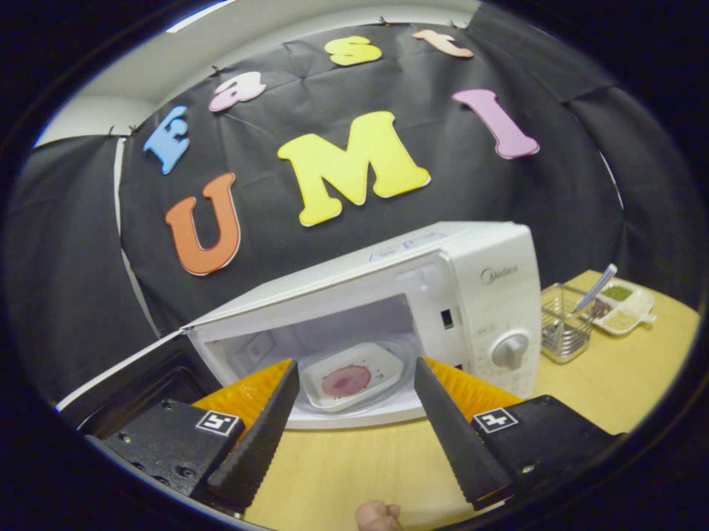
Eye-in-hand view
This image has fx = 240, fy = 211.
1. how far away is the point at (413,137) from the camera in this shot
52 centimetres
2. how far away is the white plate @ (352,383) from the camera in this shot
33 centimetres
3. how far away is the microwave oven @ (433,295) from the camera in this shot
21 centimetres
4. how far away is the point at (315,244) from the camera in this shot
59 centimetres
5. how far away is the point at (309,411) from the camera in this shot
29 centimetres
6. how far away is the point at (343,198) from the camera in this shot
56 centimetres
